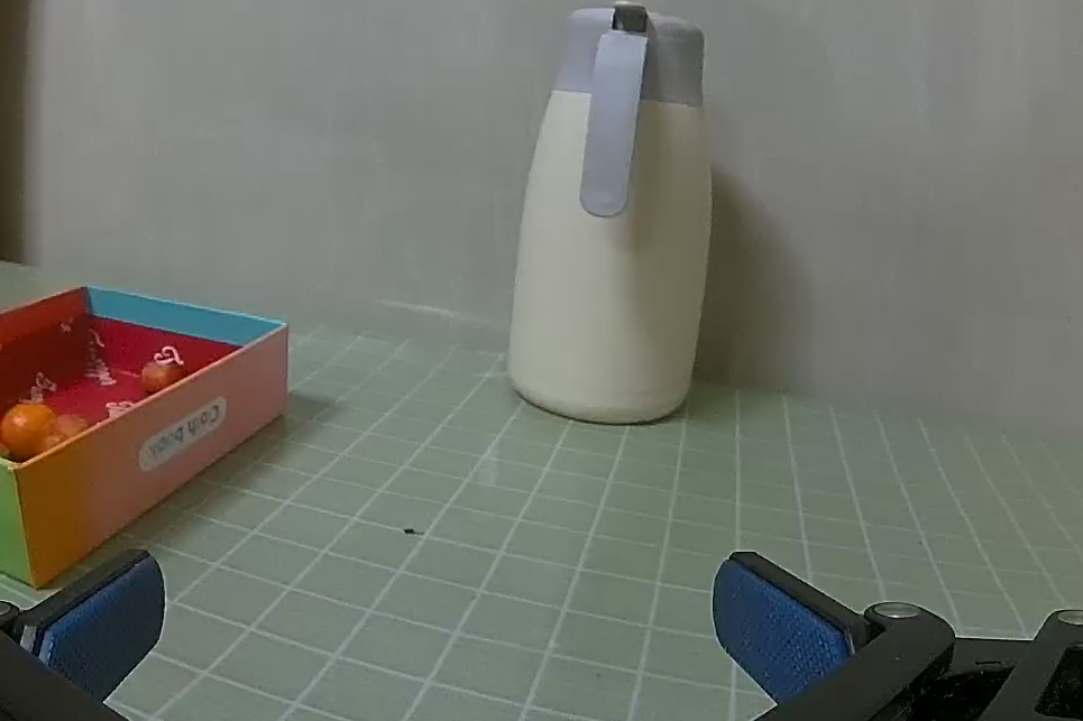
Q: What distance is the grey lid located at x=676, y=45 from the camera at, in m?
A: Around 0.480 m.
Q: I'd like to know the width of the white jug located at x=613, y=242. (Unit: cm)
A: 12.0 cm or so.
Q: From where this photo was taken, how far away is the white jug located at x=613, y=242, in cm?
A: The depth is 50.0 cm.
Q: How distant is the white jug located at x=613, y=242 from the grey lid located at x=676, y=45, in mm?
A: They're about 131 mm apart.
